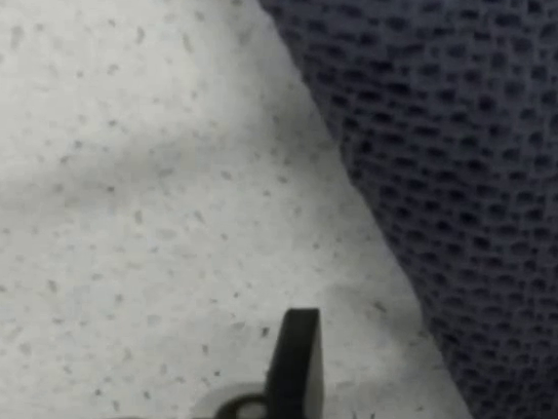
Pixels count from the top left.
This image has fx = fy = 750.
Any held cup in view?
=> No.
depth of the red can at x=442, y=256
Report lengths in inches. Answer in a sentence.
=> I can't tell, because I don't see any red can.
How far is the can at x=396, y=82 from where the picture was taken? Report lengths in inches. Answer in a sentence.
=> I can't tell, because I don't see any can.
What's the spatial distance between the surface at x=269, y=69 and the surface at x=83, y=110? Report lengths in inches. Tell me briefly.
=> Best guess: 1.6 inches.
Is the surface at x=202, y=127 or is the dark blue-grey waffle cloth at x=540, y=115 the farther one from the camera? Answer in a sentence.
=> The surface at x=202, y=127 is the farther one.
